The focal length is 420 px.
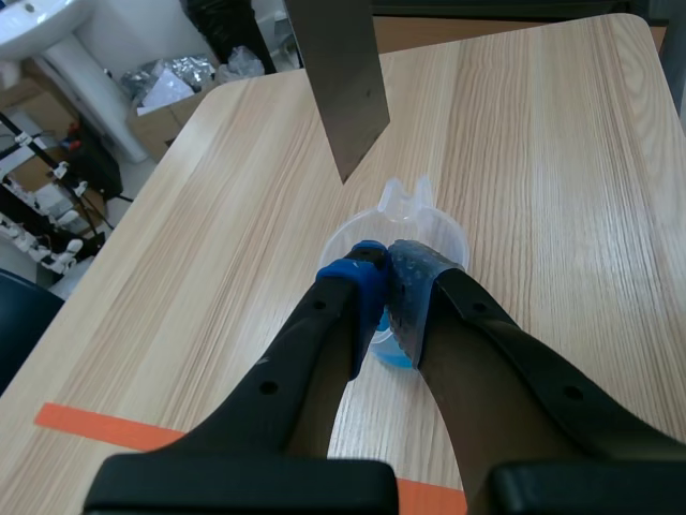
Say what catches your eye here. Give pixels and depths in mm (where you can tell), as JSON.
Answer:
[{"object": "beaker", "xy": [429, 224]}, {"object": "plate", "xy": [338, 75], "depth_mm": 152}]

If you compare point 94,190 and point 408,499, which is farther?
point 94,190

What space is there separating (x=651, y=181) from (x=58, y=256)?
194.1 cm

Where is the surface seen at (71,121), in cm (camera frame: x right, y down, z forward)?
(-139.3, -72.6, 211.0)

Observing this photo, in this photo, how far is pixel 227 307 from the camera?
39.3cm

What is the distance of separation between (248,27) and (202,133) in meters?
1.964

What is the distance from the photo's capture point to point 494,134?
1.399ft

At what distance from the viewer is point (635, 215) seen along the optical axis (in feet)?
1.066

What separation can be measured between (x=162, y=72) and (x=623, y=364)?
7.844 ft

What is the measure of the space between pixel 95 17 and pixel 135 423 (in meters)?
2.368

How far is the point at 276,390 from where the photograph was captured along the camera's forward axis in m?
0.069

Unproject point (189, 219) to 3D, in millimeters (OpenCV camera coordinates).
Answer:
(-185, -54, 495)

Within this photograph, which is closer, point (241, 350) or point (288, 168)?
point (241, 350)

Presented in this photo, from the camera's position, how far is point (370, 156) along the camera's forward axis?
465 millimetres

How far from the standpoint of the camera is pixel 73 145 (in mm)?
2006

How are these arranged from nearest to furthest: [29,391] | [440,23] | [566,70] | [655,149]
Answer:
[655,149]
[29,391]
[566,70]
[440,23]

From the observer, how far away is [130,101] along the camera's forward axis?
219.3 cm

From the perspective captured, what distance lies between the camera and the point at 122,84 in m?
2.177
